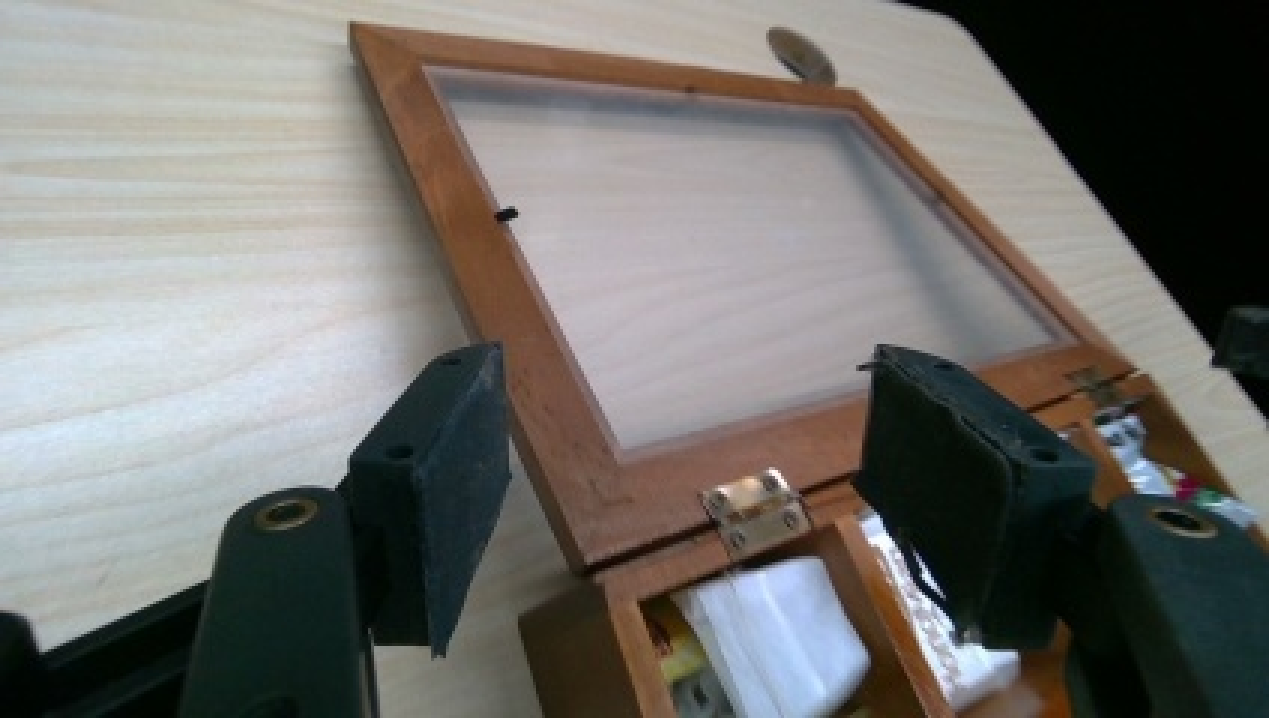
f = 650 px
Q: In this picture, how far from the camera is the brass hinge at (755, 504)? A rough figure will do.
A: About 14 cm
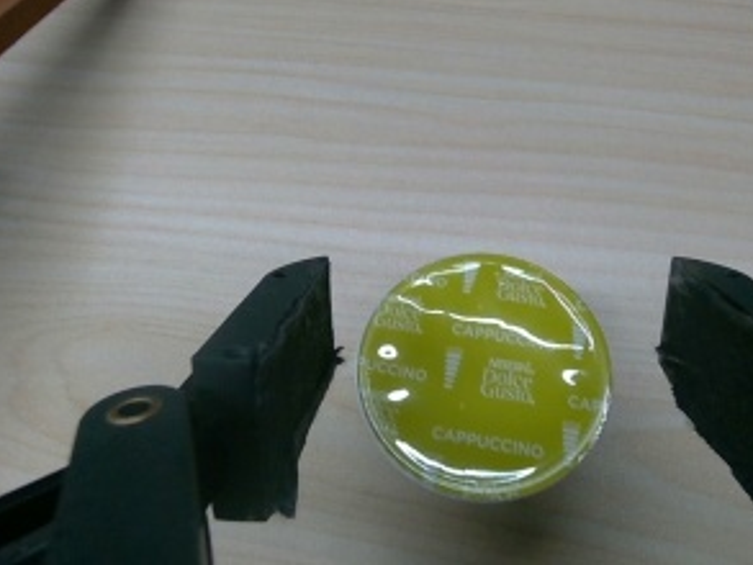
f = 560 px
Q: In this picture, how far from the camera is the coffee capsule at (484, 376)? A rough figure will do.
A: About 11 cm
